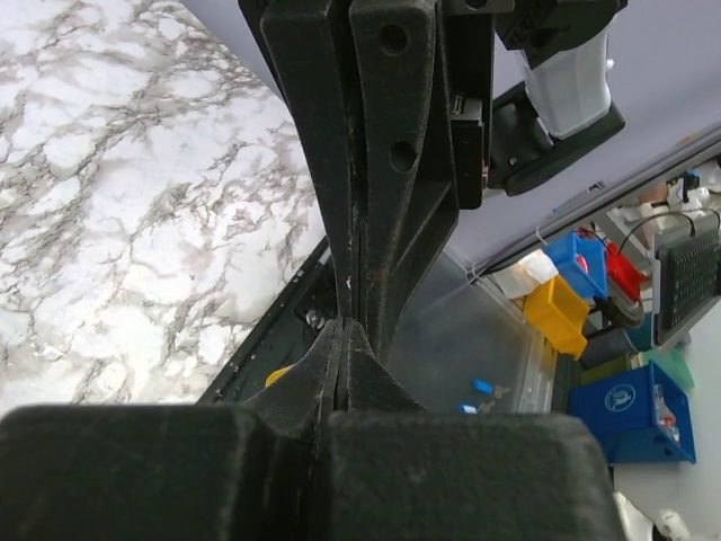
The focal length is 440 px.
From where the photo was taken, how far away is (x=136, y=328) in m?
0.533

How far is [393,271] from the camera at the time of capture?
15.8 centimetres

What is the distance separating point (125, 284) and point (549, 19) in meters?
0.529

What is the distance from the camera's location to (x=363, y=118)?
141 mm

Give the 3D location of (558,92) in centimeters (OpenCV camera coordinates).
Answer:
(15.0, -14.1, 33.7)

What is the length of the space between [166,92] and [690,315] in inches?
36.50

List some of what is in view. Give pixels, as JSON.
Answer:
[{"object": "yellow key", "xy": [278, 375]}]

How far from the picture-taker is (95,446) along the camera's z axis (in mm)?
32

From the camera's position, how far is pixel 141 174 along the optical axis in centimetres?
61.9

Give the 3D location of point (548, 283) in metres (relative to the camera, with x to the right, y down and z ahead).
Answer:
(0.424, 0.017, 1.011)

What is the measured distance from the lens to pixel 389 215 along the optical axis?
0.143 metres

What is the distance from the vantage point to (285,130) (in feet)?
2.715

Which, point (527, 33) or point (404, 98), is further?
point (527, 33)

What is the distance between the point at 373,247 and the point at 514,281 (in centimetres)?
91.6

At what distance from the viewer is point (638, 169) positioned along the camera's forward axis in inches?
28.17

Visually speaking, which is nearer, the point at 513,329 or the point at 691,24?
the point at 691,24

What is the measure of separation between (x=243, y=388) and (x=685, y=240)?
710 millimetres

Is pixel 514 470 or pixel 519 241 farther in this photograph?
pixel 519 241
